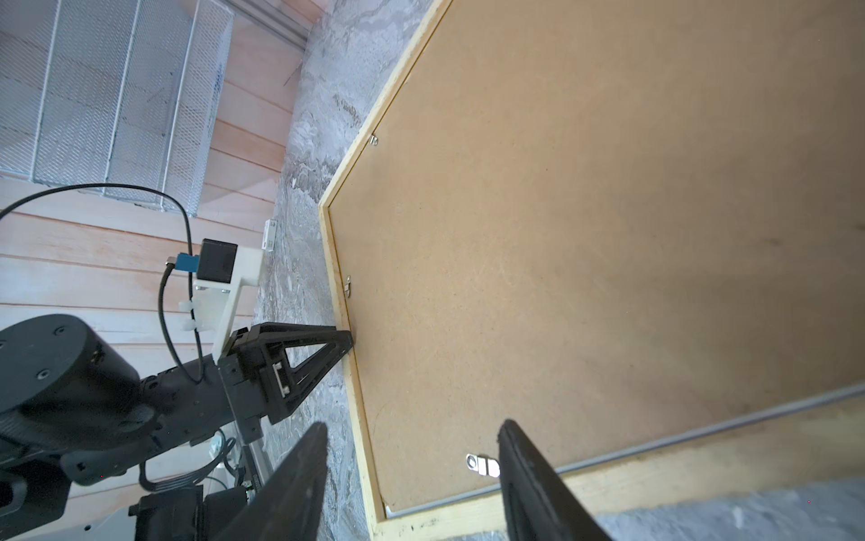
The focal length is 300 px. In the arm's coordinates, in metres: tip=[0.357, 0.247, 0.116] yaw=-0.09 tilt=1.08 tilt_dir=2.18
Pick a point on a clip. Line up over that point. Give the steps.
Clip: pixel (482, 465)
Spot straight below the gripper: (549, 405)
Gap right in the picture ≈ -0.044 m
Gap up in the picture ≈ -0.035 m
Picture right, in the arm's axes = (cos(yaw), sin(yaw)) = (cos(-0.09), sin(-0.09)) = (0.996, -0.090)
Picture up, in the arm's axes = (-sin(yaw), cos(yaw)) = (0.090, 0.996)
Move = gap right · picture right + gap up · picture up = -0.044 · (0.996, -0.090) + (-0.035) · (0.090, 0.996) = (-0.047, -0.031) m
Goal = tip + move = (0.357, 0.247) + (-0.047, -0.031) = (0.310, 0.216) m
Distance to move = √((-0.047)² + (-0.031)²) = 0.056 m
Lined up to begin with (within 0.02 m)? 0.056 ≥ 0.02, so no
